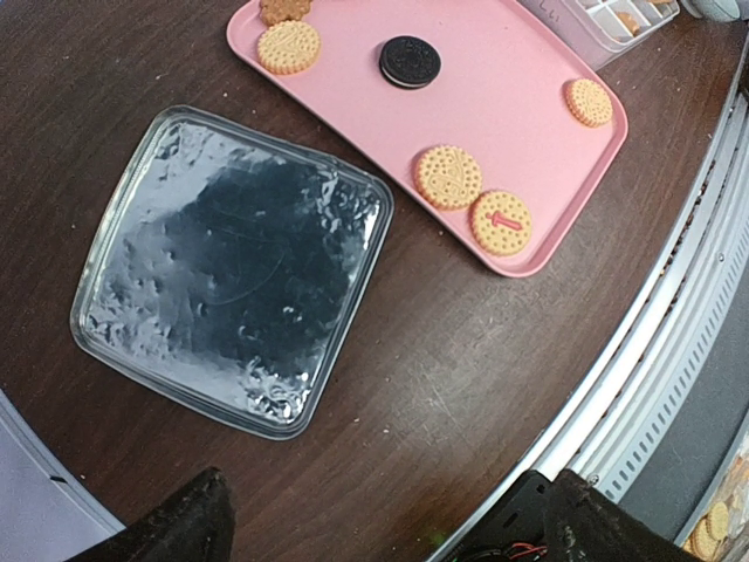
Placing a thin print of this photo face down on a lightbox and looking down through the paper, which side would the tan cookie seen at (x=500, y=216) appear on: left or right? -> Left
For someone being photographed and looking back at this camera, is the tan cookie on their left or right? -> Left
